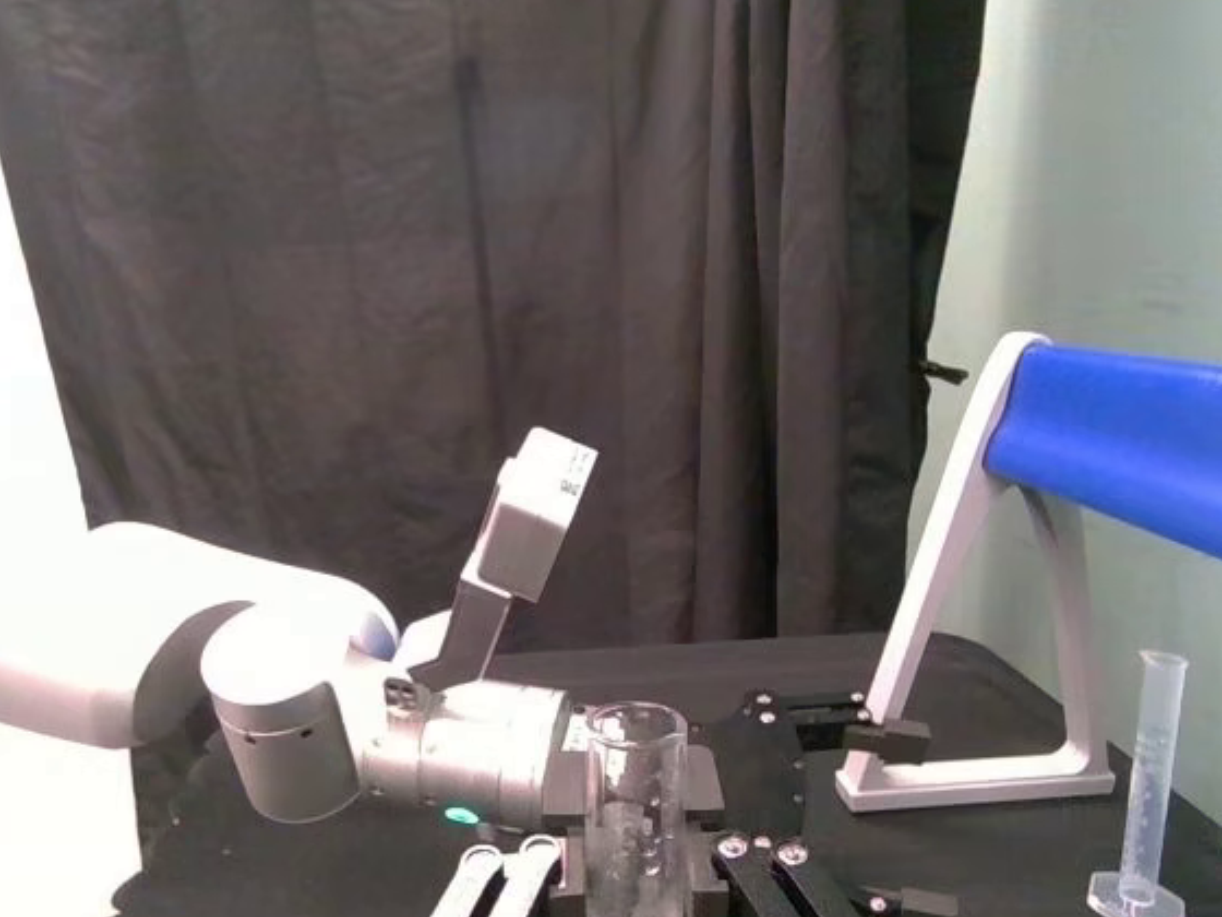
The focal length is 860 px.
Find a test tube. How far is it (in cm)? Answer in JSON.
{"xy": [633, 806], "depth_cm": 14.6}
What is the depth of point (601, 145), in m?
1.096
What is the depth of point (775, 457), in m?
0.969
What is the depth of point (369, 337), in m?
1.208
